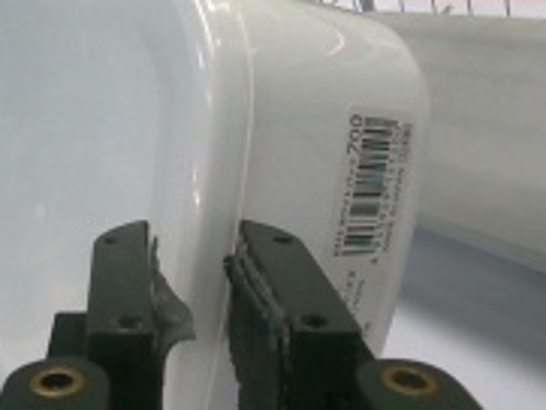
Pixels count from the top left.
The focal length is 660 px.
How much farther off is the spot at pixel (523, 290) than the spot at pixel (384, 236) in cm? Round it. ~14 centimeters
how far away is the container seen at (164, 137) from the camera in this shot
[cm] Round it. ~11 centimeters
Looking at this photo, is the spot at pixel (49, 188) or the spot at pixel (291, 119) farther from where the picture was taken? the spot at pixel (49, 188)
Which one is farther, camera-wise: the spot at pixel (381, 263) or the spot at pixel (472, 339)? the spot at pixel (472, 339)
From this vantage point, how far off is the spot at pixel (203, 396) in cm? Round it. ~10 centimeters
